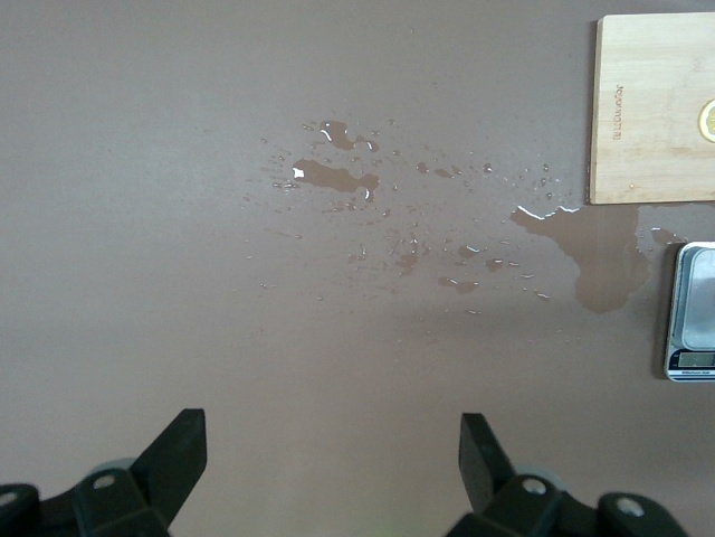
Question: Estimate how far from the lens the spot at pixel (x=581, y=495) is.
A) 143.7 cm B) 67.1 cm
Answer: B) 67.1 cm

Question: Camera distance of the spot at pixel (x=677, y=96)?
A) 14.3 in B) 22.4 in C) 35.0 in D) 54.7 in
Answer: B) 22.4 in

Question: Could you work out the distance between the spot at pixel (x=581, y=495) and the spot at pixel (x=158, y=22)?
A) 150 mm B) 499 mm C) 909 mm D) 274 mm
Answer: C) 909 mm

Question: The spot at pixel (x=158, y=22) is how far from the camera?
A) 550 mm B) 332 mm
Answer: A) 550 mm

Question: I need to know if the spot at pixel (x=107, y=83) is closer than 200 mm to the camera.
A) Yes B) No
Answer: B) No

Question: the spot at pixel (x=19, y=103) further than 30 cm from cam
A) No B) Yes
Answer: B) Yes

